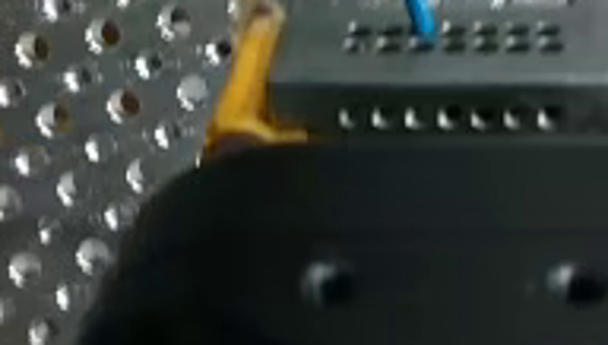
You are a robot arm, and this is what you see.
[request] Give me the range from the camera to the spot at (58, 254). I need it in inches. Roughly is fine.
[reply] I'd estimate 11 in.
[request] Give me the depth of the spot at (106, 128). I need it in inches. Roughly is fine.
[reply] The spot at (106, 128) sits about 11 in away.
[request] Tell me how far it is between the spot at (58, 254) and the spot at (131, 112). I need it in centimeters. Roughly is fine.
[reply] Just about 5 cm.
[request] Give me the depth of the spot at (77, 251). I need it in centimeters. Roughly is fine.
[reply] The camera is 28 cm from the spot at (77, 251).
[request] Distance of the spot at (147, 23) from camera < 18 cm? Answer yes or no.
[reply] No
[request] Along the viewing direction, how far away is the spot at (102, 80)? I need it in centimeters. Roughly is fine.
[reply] 27 cm.
